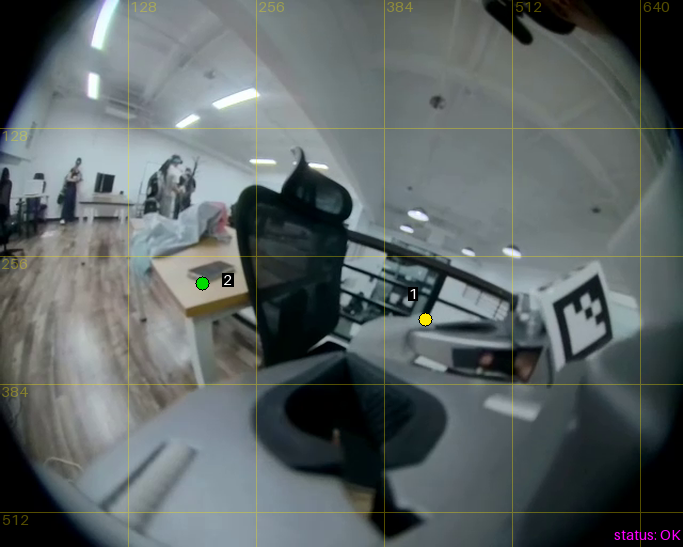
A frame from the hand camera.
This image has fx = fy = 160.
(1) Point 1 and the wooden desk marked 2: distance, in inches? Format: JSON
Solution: {"result_in": 18.4}
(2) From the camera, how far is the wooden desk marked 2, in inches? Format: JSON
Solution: {"result_in": 12.7}
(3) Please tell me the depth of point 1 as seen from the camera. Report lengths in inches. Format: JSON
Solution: {"result_in": 6.6}
